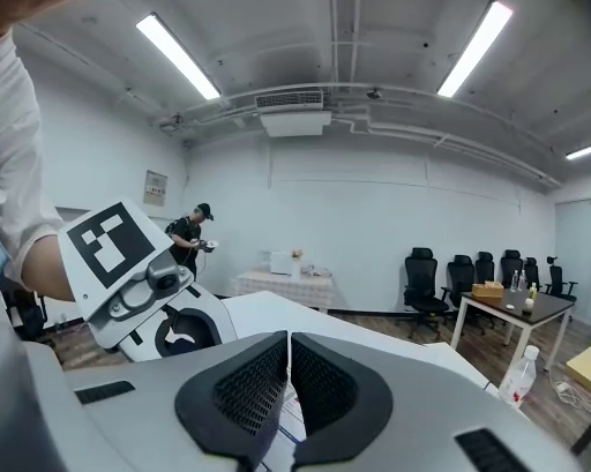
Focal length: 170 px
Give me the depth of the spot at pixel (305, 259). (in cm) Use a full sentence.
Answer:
The distance from the camera to the spot at pixel (305, 259) is 265.7 centimeters.
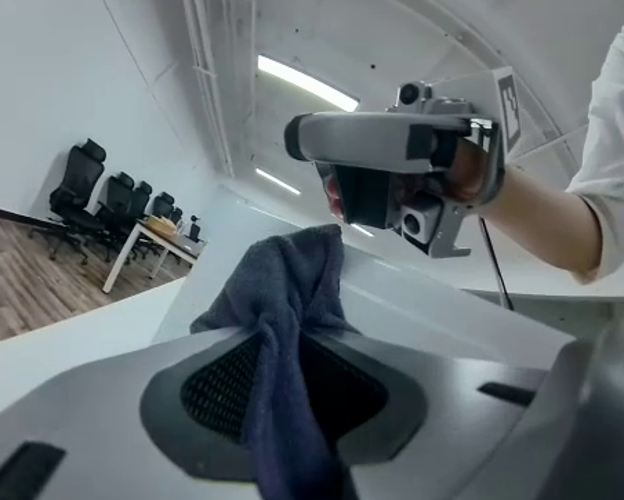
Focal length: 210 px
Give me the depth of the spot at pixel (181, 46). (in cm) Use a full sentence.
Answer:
The distance from the camera to the spot at pixel (181, 46) is 159.6 centimeters.
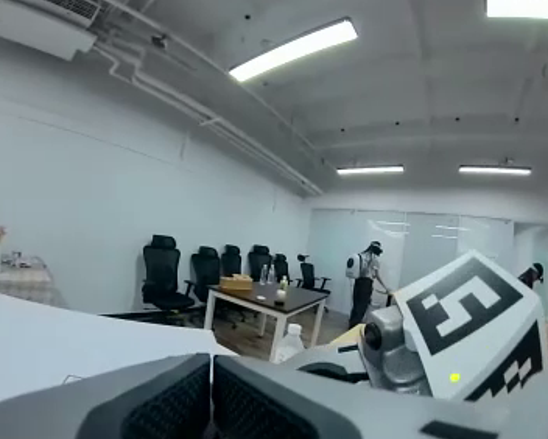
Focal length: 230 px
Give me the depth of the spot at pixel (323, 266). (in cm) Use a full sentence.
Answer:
The distance from the camera to the spot at pixel (323, 266) is 542.0 centimeters.
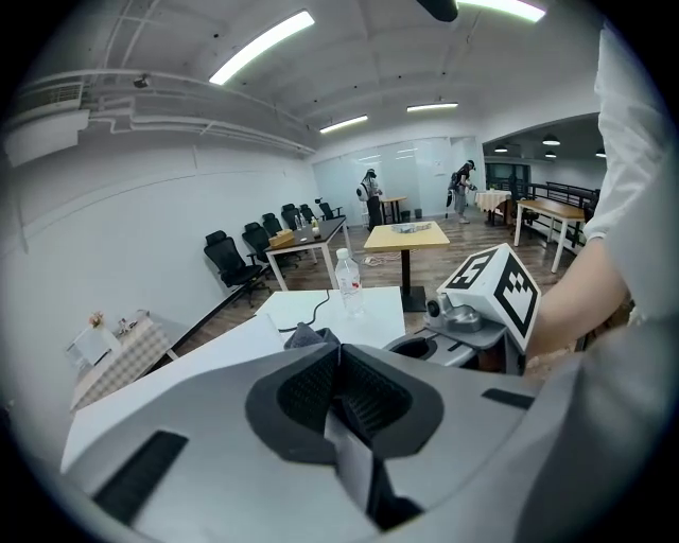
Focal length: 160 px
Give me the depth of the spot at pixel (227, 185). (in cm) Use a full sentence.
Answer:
The distance from the camera to the spot at pixel (227, 185) is 230.7 centimeters.
